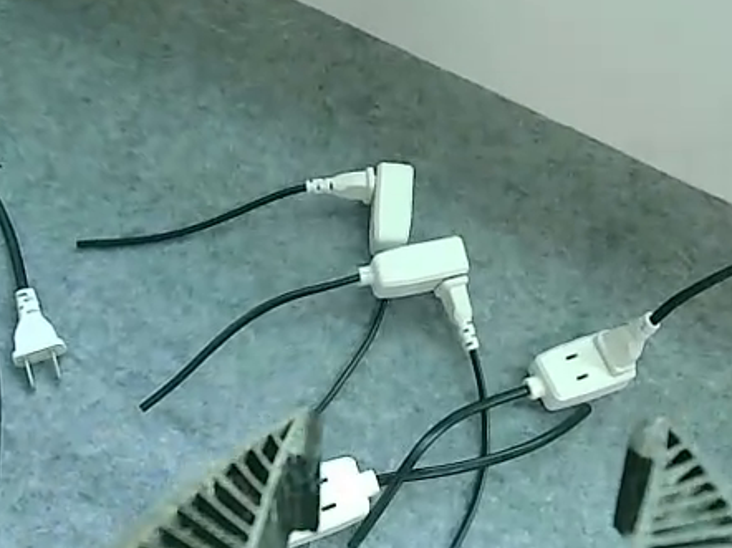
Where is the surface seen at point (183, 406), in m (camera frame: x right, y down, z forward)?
(-0.090, 0.066, 0.371)

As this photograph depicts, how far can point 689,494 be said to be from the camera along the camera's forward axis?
0.101 m

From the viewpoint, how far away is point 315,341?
0.397 meters

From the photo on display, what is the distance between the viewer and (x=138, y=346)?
0.383m

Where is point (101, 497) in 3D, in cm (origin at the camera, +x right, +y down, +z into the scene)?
(-12.1, 10.3, 34.5)

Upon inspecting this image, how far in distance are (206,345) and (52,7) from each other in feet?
0.865

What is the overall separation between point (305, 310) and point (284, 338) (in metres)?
0.021

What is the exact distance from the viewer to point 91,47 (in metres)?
0.480

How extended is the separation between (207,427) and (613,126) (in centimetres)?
31.4

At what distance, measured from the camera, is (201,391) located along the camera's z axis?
376 millimetres

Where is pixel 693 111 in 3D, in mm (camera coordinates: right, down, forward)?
(196, -97, 448)

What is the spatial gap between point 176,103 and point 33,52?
95 millimetres

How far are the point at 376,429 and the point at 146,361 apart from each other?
12.2 centimetres

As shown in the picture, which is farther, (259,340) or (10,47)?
(10,47)

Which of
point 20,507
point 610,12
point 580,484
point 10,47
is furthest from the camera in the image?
point 10,47

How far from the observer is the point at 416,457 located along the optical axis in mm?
350

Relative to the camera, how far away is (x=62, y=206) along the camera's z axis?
42.0 centimetres

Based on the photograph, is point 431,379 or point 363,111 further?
point 363,111

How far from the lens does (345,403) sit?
0.382m

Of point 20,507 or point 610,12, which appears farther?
point 610,12

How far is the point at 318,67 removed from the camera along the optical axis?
1.625 ft

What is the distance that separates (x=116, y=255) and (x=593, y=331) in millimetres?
268

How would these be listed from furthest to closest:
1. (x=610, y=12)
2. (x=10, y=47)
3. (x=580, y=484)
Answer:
(x=10, y=47), (x=610, y=12), (x=580, y=484)
